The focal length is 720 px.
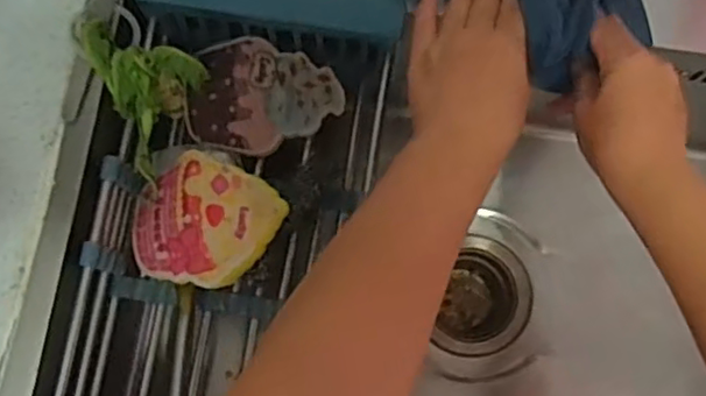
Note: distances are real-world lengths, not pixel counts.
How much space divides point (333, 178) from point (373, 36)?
4.28 inches

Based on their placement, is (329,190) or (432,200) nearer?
(432,200)

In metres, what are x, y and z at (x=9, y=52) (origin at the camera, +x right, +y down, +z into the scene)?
(-0.240, -0.101, 0.506)

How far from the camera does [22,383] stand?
46.8 cm

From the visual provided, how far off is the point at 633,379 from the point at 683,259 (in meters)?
0.336

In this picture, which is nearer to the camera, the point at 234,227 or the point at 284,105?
the point at 234,227

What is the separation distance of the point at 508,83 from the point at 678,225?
0.430ft

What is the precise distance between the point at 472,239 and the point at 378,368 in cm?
38.7

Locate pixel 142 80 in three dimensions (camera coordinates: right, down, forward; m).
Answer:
(-0.136, -0.076, 0.469)

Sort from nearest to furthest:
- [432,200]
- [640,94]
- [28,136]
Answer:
[432,200]
[640,94]
[28,136]

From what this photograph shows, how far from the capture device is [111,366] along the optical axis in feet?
1.801

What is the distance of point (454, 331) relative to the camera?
716 mm

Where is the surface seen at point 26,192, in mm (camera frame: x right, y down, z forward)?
(-222, -4, 492)

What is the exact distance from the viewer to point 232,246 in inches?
19.87

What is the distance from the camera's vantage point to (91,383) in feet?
1.717

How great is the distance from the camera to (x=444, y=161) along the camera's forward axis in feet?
1.318

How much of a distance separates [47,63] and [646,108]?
399 millimetres

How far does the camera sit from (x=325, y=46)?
21.57 inches

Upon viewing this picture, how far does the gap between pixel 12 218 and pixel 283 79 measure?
0.215 m

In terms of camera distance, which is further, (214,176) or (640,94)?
(214,176)

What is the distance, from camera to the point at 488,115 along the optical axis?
0.429m

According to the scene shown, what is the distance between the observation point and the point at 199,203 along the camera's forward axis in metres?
0.511

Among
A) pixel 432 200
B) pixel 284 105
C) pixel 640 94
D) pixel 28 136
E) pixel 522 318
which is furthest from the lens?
pixel 522 318
